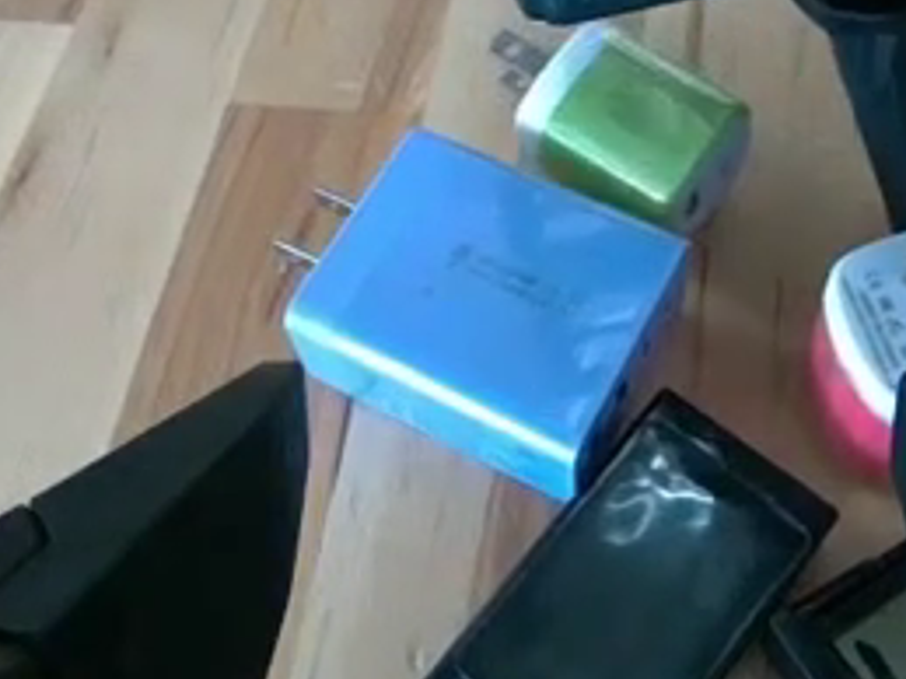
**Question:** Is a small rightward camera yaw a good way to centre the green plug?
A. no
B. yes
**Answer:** B

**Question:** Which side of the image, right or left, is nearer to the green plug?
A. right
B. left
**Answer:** A

